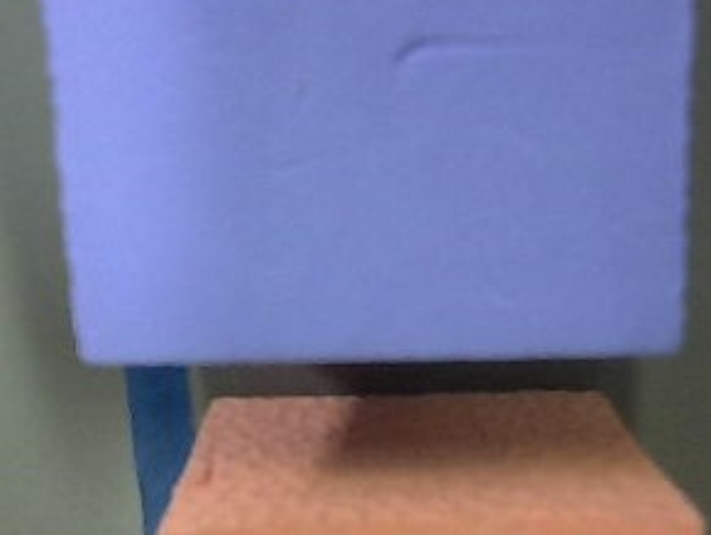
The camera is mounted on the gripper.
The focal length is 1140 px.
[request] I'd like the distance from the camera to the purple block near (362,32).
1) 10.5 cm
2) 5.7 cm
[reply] 1
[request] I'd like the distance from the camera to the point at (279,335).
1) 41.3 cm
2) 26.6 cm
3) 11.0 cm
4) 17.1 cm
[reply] 3
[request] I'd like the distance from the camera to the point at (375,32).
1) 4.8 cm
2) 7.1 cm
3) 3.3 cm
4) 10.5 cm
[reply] 4
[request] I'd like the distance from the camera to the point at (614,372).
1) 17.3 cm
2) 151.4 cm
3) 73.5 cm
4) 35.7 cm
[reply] 1
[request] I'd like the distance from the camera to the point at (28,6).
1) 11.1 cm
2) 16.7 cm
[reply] 2
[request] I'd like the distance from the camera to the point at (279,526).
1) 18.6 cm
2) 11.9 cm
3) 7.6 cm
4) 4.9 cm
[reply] 2
